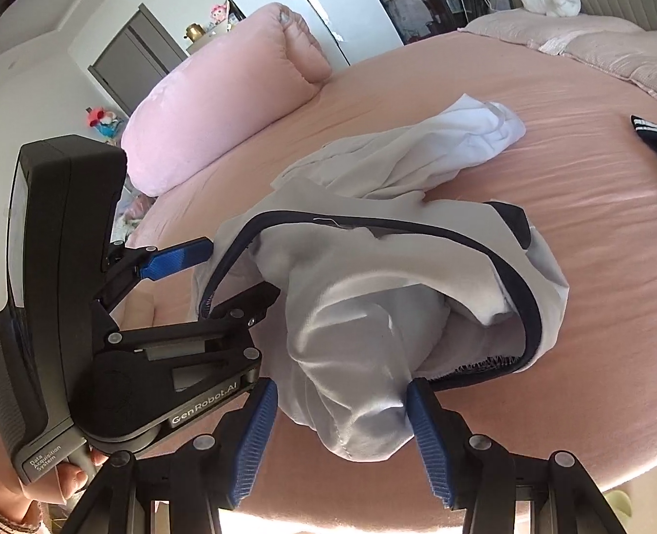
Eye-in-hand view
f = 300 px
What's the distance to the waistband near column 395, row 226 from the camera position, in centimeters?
Maybe 12.0 cm.
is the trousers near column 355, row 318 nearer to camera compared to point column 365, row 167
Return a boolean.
true
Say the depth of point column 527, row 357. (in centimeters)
It's about 10.7 cm away.
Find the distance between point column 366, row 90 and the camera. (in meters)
That's 0.653 m.
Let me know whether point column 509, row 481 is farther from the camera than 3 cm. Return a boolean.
true
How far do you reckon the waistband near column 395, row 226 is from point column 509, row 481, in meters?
Roughly 0.099 m.
